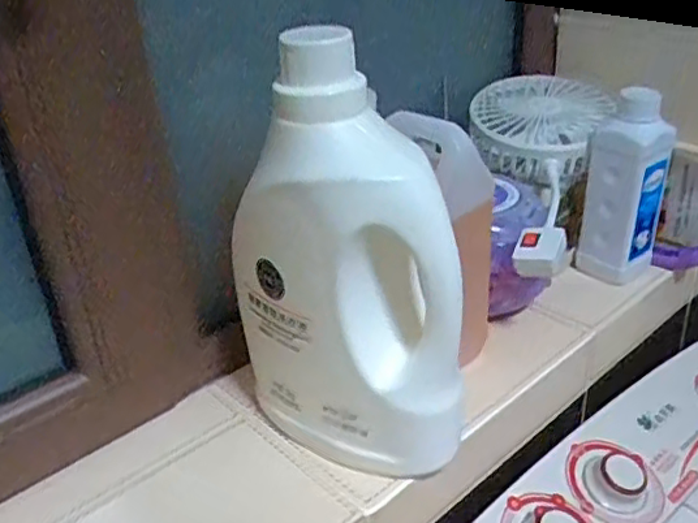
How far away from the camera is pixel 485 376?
2.333 ft

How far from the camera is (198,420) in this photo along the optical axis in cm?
63.3

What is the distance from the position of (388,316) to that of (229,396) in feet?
0.709

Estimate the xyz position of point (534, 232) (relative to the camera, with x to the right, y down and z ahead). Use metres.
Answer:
(0.164, -0.026, 0.641)

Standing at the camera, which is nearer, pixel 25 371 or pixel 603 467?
pixel 25 371

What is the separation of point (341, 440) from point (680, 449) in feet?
1.150

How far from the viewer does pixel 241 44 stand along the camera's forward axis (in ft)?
1.527

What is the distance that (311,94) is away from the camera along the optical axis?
469mm

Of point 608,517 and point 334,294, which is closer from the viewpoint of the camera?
point 334,294

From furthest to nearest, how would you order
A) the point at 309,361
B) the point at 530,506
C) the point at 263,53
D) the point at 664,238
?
the point at 664,238, the point at 530,506, the point at 309,361, the point at 263,53

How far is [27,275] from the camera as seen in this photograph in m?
0.539

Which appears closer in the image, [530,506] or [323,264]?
[323,264]

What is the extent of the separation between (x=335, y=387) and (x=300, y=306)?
67mm

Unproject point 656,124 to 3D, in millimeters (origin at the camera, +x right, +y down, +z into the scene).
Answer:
(288, -129, 678)

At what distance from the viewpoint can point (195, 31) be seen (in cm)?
48.1

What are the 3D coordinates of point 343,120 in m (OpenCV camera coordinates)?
(-0.004, -0.092, 0.472)

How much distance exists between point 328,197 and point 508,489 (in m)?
0.334

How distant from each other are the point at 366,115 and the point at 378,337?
15.1 centimetres

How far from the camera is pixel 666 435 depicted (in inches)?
27.53

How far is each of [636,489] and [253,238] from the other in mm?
405

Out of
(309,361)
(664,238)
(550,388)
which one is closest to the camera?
(309,361)

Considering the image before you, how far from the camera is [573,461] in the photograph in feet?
2.195

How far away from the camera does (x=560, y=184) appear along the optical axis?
2.474ft
